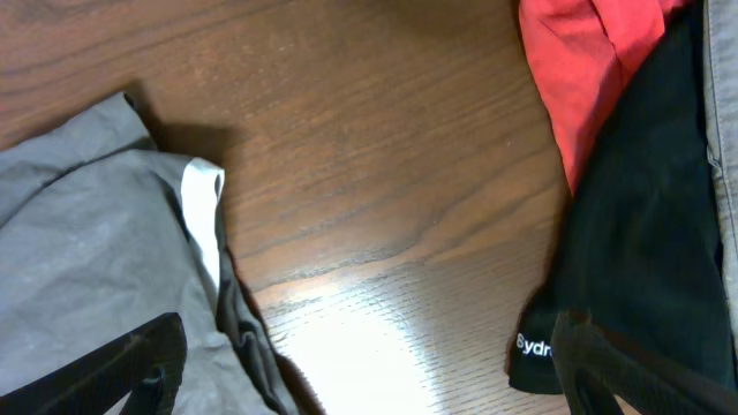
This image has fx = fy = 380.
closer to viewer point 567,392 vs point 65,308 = point 567,392
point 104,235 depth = 25.9 centimetres
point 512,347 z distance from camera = 26.1 centimetres
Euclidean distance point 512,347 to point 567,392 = 19.2 centimetres
